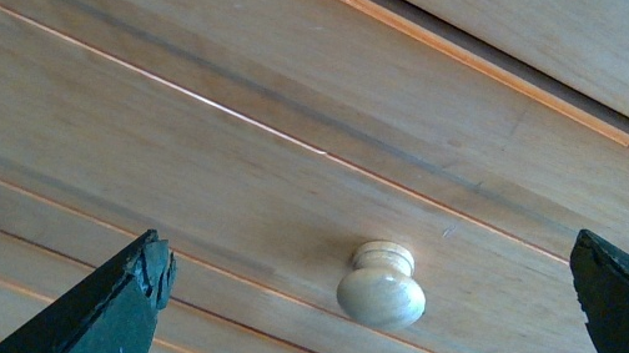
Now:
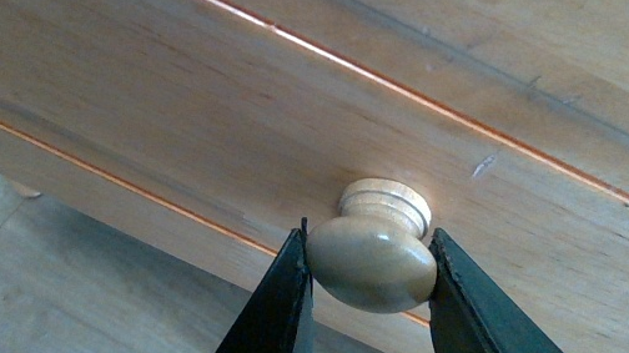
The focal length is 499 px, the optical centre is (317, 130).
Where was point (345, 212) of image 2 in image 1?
moved
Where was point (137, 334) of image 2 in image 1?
out of view
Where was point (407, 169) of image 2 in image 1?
moved
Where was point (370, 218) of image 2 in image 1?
moved
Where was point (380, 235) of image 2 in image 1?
moved
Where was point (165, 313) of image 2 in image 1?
out of view
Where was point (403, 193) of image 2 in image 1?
moved
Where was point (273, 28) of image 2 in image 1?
moved
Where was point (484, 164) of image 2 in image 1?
moved
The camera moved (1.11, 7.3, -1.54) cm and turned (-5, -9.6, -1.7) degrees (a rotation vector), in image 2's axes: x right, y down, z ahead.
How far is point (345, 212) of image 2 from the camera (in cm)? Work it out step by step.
Same point in image 1: it moved, so can't triangulate
Estimated depth: about 9.3 cm
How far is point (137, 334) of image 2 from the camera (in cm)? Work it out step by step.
Same point in image 1: out of view, so can't triangulate
Estimated depth: about 37.8 cm
